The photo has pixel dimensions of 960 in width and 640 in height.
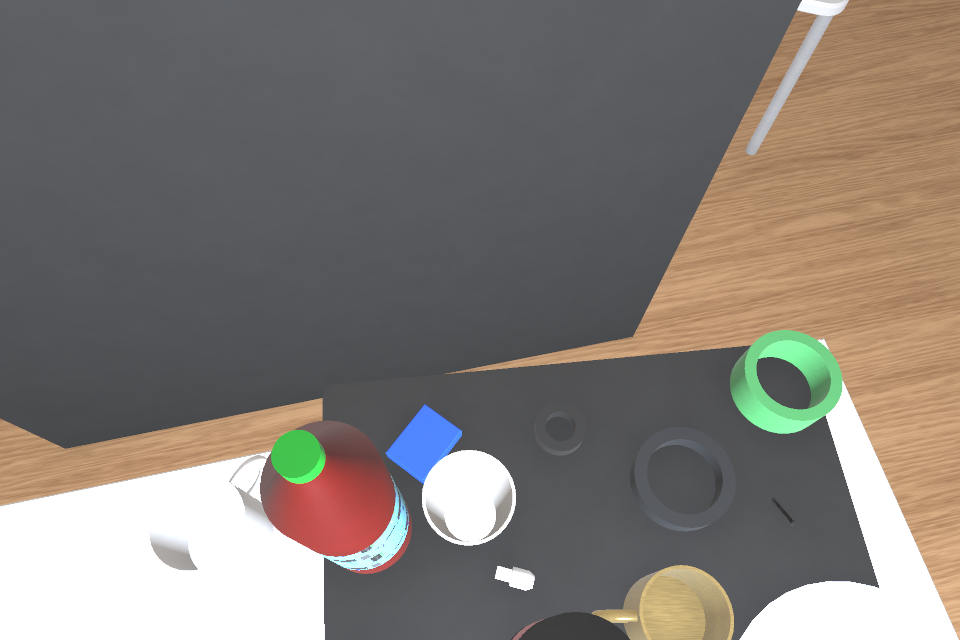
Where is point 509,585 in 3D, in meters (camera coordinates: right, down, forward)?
(0.029, 0.257, 0.683)

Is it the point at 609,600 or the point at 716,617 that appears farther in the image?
the point at 609,600

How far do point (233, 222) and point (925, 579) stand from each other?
85.9 cm

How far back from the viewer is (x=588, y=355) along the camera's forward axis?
5.075 feet

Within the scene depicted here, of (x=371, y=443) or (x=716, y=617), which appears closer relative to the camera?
(x=371, y=443)

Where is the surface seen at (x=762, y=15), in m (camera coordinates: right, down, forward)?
(0.301, -0.324, 0.752)

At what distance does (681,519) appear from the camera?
695 millimetres

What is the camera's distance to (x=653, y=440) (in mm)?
728

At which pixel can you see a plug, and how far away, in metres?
(516,577), 0.682 metres

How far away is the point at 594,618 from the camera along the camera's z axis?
18.16 inches

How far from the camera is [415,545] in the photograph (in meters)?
0.708

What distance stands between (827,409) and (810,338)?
0.257 ft

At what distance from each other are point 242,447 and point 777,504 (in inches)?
42.93

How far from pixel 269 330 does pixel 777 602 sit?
0.845 m

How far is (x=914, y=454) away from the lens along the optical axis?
4.777 ft

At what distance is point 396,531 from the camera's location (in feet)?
2.008

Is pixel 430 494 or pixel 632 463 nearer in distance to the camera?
pixel 430 494

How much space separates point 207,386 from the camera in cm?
132.5

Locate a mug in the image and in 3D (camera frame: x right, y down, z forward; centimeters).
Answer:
(675, 607), at (18.8, 27.7, 68.0)
